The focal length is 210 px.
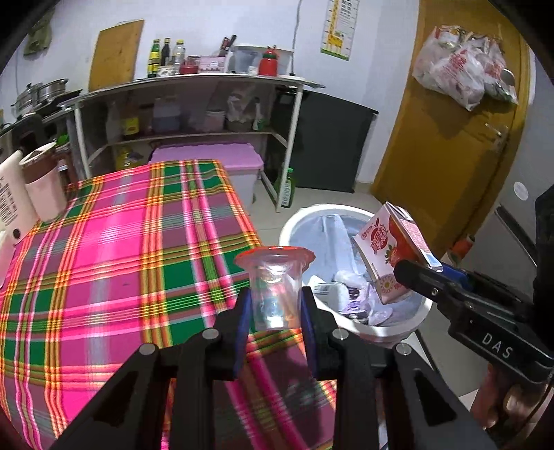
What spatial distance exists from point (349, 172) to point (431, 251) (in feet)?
2.608

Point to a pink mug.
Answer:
[43,187]

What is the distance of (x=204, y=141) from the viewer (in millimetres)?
1059

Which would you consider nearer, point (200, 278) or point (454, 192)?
point (200, 278)

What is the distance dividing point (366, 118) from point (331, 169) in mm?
455

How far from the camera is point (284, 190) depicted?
1152 millimetres

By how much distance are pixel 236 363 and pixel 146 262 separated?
0.209 meters

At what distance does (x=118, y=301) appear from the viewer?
17.7 centimetres

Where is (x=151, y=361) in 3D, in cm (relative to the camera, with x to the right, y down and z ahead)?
(-4.4, 4.5, 5.8)

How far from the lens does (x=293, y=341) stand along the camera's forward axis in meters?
0.184

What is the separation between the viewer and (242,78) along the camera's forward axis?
0.698 metres

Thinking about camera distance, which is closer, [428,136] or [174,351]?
[174,351]

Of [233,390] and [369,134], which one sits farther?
[369,134]

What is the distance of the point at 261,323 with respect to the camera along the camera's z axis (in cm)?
10.7

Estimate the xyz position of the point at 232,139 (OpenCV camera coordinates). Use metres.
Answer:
(-0.240, -0.570, 1.127)

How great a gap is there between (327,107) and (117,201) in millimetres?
1247

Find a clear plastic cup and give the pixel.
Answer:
[275, 284]

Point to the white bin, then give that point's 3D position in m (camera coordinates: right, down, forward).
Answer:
[398, 329], at (0.137, 0.100, 0.190)

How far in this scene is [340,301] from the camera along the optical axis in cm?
31.4

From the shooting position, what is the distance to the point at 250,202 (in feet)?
3.460
